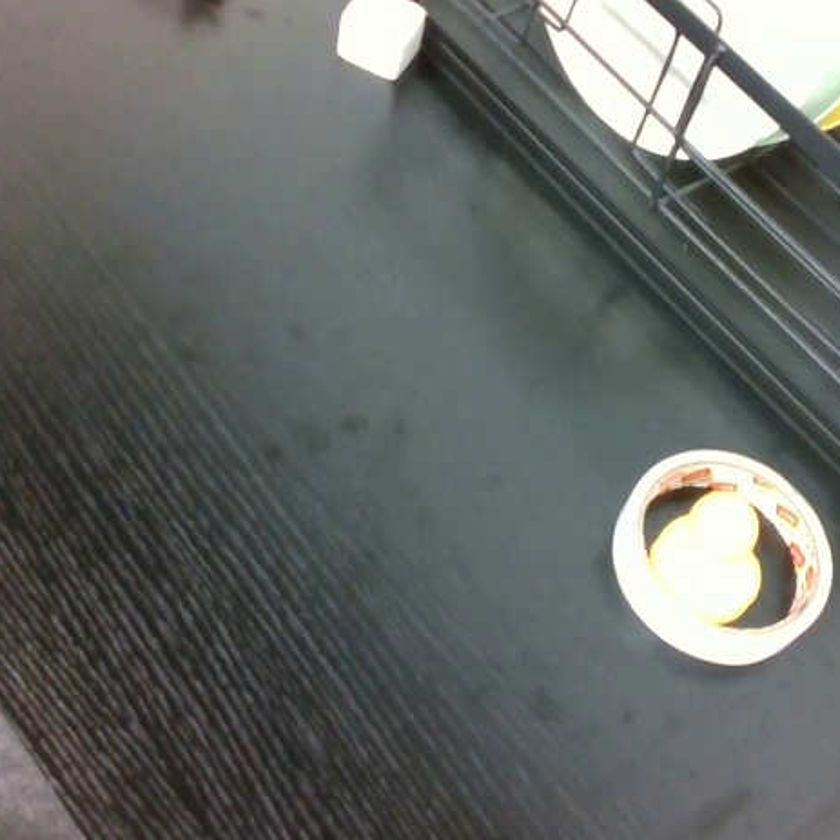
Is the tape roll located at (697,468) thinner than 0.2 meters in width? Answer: Yes
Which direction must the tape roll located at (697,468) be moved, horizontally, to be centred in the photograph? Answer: Left
